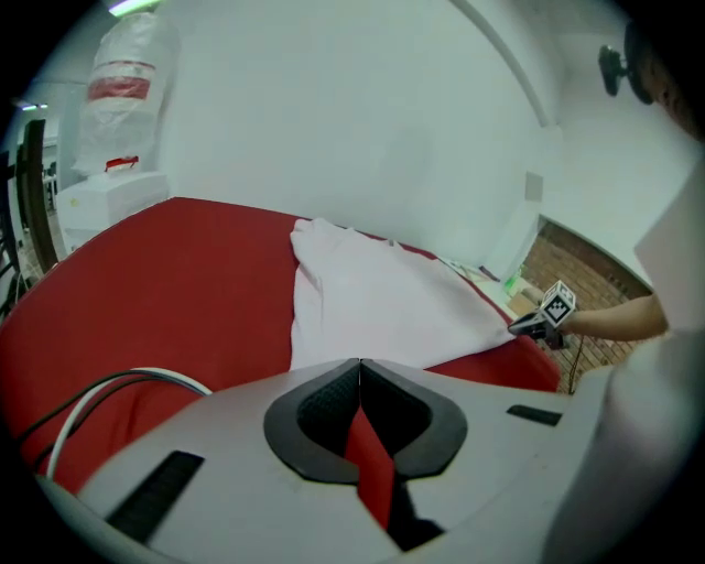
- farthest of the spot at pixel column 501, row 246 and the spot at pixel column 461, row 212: the spot at pixel column 501, row 246
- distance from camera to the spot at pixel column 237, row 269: 209 mm
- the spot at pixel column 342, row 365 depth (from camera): 96 mm
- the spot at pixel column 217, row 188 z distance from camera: 423 mm
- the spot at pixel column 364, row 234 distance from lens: 683 mm
